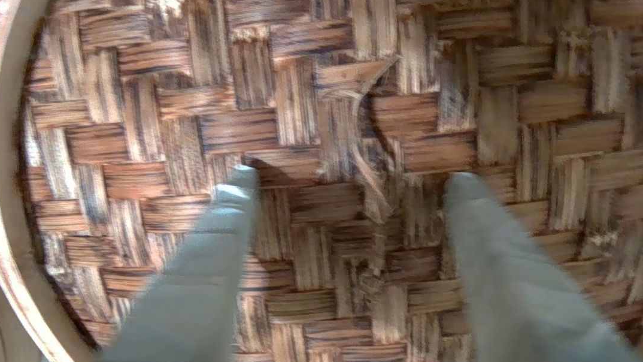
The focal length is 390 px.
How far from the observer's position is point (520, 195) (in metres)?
0.147

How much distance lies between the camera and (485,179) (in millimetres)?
145

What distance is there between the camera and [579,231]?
0.498 ft

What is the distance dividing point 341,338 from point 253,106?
10.2 cm

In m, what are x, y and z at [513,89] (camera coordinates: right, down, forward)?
(0.067, -0.032, 0.137)

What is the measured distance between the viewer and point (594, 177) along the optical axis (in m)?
0.146

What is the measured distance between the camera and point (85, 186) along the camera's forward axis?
14.8 centimetres

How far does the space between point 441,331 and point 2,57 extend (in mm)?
192

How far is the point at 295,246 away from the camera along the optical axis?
0.152 m

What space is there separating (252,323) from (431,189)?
0.301 ft

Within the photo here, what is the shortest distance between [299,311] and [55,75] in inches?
4.98

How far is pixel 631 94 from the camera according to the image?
0.453ft

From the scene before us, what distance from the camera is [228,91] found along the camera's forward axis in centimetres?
13.7

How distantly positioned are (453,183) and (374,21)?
0.203 feet

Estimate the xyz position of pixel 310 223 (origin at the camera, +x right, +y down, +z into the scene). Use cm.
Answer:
(-0.4, 1.7, 14.9)

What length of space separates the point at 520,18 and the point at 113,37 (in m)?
0.137

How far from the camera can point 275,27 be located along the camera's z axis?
132mm

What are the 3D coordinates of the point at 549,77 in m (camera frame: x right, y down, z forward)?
(0.079, -0.036, 0.137)
